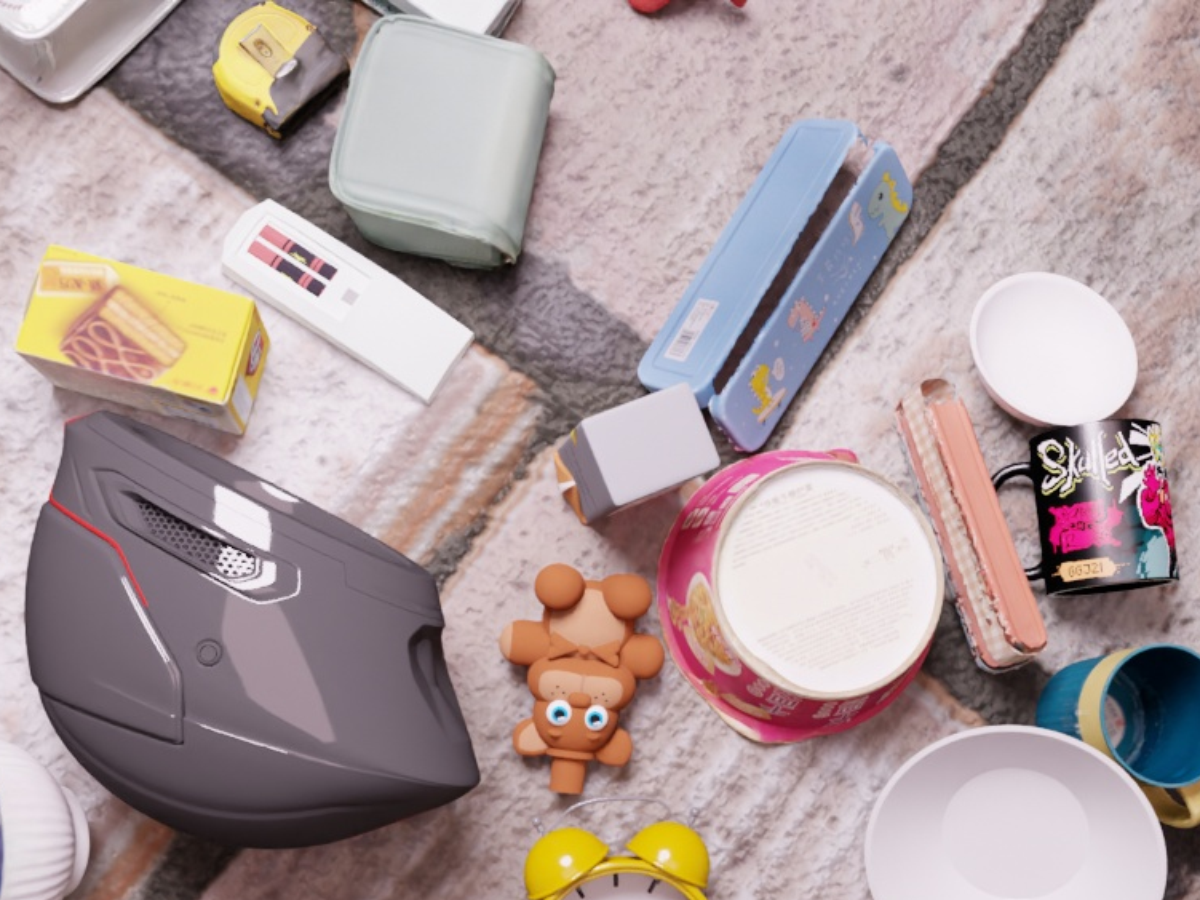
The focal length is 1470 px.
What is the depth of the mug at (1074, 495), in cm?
91.5
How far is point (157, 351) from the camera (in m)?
0.758
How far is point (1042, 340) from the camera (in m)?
0.911
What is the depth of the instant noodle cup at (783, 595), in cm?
86.4
